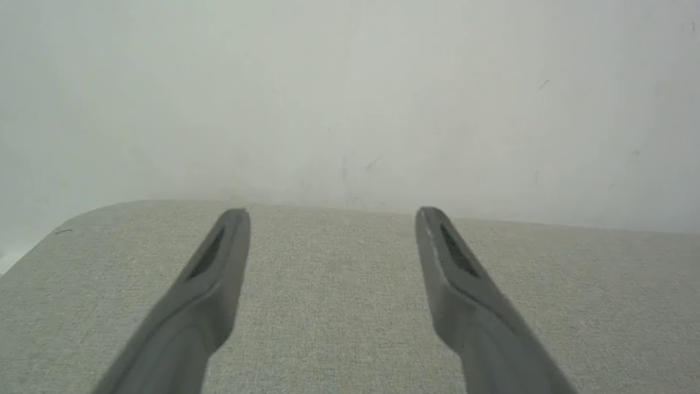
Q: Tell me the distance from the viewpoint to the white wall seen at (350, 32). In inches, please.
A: I'd say 18.9in.
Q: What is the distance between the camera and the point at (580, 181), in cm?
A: 58.9cm or so.
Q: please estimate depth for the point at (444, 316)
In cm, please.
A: About 8.4cm from the camera.
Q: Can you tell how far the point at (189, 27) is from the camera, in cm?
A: 47.6cm.
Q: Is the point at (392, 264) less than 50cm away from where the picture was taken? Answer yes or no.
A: yes
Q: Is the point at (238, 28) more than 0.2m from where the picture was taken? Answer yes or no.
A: yes
